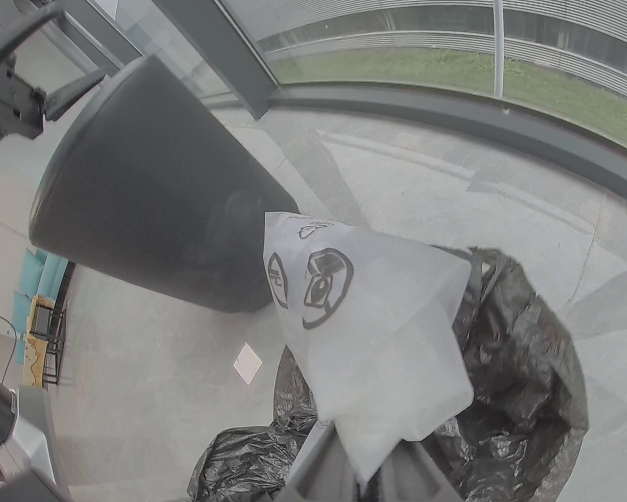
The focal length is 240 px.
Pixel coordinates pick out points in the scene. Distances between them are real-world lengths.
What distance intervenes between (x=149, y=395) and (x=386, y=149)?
1.043 m

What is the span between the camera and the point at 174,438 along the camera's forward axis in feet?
1.813

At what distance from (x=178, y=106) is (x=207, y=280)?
10.24 inches

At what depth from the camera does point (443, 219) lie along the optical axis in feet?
1.363

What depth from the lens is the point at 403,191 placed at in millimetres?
488

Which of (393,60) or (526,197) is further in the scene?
(393,60)

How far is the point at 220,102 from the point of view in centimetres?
134.2

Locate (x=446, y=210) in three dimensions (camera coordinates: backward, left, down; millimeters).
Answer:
(-421, -250, -83)

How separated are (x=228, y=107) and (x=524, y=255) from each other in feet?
5.151

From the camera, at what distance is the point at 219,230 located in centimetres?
36.4

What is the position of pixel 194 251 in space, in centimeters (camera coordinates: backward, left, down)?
(-35.1, 17.6, -0.3)

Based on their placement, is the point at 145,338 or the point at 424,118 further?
the point at 145,338

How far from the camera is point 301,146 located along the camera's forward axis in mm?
746

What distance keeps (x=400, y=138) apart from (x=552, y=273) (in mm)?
458

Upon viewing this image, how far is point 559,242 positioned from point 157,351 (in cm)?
109.7

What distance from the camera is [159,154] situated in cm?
27.4

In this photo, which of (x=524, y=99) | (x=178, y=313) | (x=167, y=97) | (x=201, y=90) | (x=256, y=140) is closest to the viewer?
(x=167, y=97)

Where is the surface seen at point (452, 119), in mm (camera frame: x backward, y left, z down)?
(-465, -301, -312)

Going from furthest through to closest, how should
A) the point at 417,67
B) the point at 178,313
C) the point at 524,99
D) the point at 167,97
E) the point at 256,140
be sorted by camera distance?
the point at 256,140, the point at 178,313, the point at 417,67, the point at 524,99, the point at 167,97

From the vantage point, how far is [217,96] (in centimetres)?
145.1

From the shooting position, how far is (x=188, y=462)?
495 mm

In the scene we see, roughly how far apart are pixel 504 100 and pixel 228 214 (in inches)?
23.91

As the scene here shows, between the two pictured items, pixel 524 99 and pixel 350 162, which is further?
pixel 350 162
